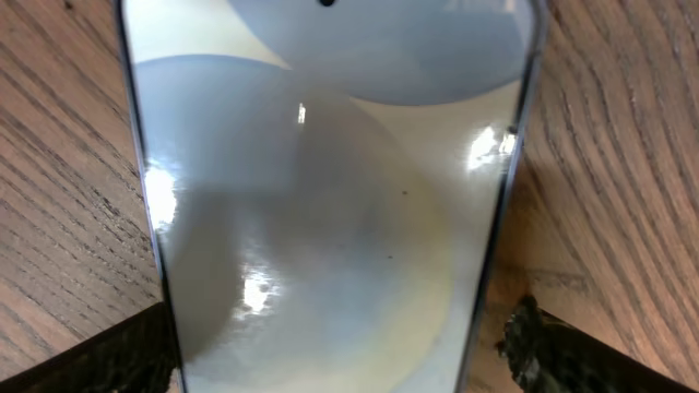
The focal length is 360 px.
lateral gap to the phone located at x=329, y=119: 0.004 metres left
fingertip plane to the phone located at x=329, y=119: 0.008 metres
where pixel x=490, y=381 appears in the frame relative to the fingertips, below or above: below
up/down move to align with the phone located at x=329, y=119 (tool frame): 0.053 metres up
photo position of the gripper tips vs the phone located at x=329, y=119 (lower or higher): lower
